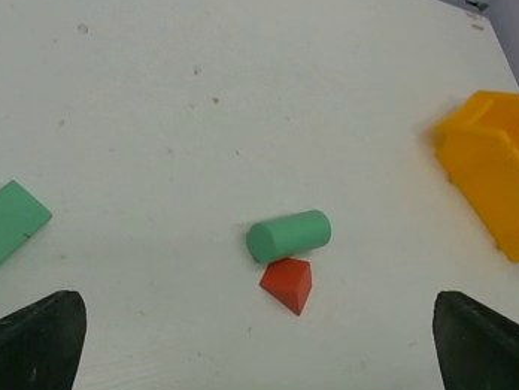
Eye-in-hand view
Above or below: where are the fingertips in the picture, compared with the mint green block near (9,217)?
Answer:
Below
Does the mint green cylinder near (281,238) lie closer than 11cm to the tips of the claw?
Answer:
No
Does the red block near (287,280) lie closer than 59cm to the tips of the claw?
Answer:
Yes
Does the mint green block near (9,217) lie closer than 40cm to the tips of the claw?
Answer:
Yes
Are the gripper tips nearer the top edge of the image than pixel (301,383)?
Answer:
Yes
